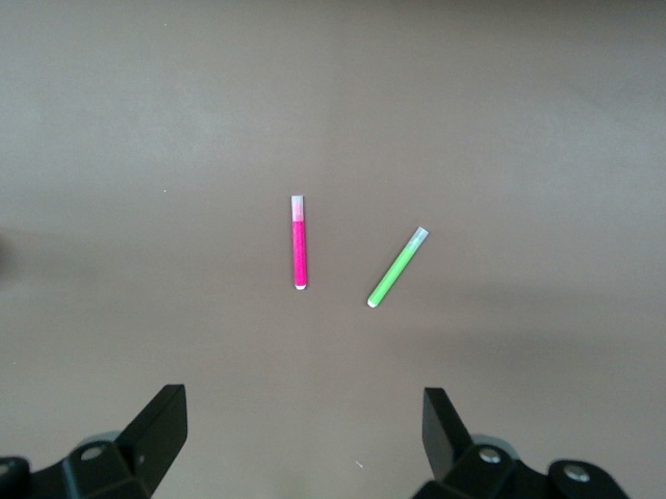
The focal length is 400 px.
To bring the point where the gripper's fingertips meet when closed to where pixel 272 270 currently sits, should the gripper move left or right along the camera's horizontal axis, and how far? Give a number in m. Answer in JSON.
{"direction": "left", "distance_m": 0.081}

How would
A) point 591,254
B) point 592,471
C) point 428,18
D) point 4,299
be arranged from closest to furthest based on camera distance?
point 592,471, point 428,18, point 591,254, point 4,299

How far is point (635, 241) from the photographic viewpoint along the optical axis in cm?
55.7

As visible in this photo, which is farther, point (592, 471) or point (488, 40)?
point (488, 40)

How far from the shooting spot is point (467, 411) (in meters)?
0.61

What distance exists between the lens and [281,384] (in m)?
0.61

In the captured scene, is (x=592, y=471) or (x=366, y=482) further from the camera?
(x=366, y=482)

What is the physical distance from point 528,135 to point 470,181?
0.315ft

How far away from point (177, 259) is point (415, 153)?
0.37 metres

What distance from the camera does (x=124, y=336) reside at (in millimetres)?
606

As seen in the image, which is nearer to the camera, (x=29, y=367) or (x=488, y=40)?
(x=488, y=40)

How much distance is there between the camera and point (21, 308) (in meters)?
0.60

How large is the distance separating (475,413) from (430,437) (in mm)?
537

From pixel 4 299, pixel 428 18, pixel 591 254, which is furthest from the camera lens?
pixel 4 299

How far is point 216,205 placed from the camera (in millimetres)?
570

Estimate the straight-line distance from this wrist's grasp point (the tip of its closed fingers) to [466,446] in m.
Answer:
0.07

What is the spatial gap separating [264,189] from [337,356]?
0.869ft

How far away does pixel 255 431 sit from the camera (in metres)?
0.62

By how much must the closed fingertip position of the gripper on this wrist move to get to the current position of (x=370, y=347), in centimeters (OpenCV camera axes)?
(6.3, 8.3, 43.1)

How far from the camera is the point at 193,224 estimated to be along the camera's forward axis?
575mm

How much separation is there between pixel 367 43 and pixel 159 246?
40.5 cm

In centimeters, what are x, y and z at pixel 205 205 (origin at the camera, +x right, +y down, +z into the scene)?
(-18.4, -6.5, 57.0)

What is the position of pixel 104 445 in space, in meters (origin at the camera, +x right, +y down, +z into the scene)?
(-0.070, 0.059, 0.120)

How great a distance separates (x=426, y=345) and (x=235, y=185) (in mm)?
359

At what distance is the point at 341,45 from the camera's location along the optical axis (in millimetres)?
531

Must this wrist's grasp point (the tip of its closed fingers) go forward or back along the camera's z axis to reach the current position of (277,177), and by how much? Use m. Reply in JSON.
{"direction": "forward", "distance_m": 0.397}

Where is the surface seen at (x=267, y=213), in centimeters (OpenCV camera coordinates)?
(-9.5, -5.3, 56.9)
